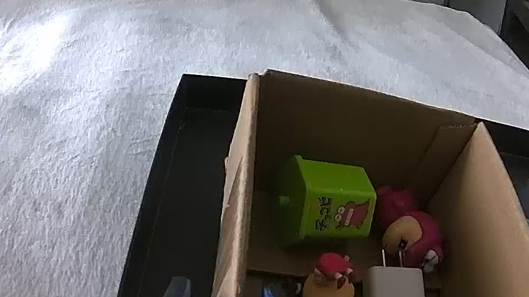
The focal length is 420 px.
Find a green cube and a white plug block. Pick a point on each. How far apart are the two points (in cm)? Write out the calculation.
Green cube: pixel (324, 200), depth ~ 23.6 cm
White plug block: pixel (391, 288), depth ~ 23.0 cm
Gap in the image plane ~ 6.6 cm
Depth gap = 23.6 - 23.0 = 0.6 cm
Straight-line distance = sqrt(gap in the image plane**2 + depth gap**2) = sqrt(6.6**2 + 0.6**2) = 6.6 cm
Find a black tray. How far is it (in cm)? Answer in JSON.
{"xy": [176, 234], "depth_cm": 27.5}
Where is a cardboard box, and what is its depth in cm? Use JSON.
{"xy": [495, 295], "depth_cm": 19.3}
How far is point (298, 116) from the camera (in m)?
0.252
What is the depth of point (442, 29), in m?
0.595
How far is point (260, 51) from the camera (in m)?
0.492
